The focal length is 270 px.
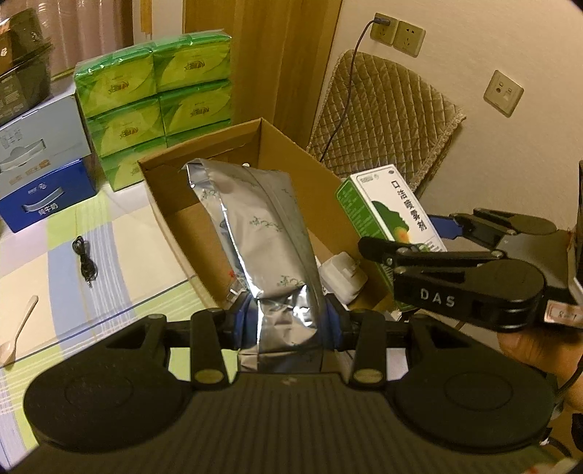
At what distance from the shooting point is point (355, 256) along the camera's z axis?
0.39m

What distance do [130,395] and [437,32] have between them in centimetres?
81.9

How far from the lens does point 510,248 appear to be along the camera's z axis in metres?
0.13

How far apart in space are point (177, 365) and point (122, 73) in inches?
16.90

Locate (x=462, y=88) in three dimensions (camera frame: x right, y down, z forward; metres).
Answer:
(0.439, -0.366, 0.515)

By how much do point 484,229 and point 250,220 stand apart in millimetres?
175

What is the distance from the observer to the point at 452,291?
0.11 metres

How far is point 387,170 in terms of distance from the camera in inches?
8.75

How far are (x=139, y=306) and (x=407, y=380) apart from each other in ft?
1.23

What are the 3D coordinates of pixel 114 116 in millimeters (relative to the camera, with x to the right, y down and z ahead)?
(-287, -191, 349)

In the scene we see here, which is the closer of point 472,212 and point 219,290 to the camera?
point 219,290

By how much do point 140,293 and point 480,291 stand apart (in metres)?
0.40

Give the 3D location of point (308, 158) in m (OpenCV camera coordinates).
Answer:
(0.027, -0.105, 0.375)

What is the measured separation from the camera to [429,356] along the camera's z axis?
0.06m

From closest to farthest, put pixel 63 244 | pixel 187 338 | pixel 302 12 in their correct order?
1. pixel 187 338
2. pixel 63 244
3. pixel 302 12

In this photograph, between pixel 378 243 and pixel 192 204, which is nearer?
pixel 378 243

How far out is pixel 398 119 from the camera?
25.80 inches

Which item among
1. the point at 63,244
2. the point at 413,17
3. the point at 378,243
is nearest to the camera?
the point at 378,243

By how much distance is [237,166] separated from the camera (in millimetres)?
143

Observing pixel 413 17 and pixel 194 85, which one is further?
pixel 413 17

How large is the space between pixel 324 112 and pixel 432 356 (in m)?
0.89

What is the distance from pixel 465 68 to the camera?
479 millimetres

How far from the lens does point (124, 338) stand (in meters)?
0.07
